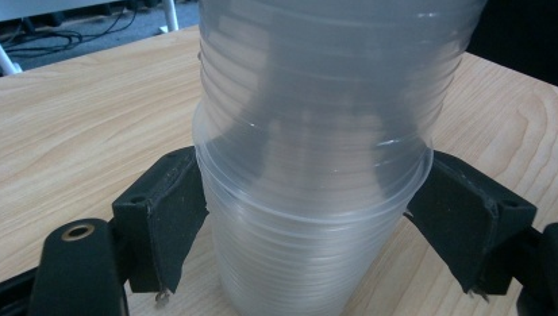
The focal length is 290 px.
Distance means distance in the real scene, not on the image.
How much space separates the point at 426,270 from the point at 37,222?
225mm

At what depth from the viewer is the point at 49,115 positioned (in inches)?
9.30

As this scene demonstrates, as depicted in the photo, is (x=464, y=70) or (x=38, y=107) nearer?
(x=38, y=107)

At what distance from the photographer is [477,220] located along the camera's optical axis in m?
0.073

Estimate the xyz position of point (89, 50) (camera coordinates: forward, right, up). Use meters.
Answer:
(1.506, -0.978, 0.556)

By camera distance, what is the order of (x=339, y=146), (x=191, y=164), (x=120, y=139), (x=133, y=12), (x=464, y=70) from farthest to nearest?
(x=133, y=12), (x=464, y=70), (x=120, y=139), (x=191, y=164), (x=339, y=146)

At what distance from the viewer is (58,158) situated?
0.205 m

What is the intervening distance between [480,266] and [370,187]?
37mm

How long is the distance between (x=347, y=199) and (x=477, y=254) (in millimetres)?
38

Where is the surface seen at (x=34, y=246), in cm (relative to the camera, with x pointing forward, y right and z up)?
(15.9, -13.4, -4.8)

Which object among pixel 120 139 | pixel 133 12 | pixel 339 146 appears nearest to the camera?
pixel 339 146

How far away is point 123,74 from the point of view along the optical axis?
0.934ft

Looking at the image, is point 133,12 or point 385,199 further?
point 133,12

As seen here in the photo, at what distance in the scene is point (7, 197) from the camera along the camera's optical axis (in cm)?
18.0

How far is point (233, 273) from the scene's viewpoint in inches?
3.81

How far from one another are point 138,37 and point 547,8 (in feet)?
5.798

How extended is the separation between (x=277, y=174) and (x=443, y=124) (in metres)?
0.247

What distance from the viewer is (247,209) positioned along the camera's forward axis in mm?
70

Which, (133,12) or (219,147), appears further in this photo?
(133,12)

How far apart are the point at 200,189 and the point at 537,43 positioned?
117.4 centimetres

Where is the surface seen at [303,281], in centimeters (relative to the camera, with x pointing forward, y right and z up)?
(8.3, 0.7, -3.5)

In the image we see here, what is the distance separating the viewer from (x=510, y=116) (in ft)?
0.897

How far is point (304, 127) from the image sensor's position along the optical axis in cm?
5.5
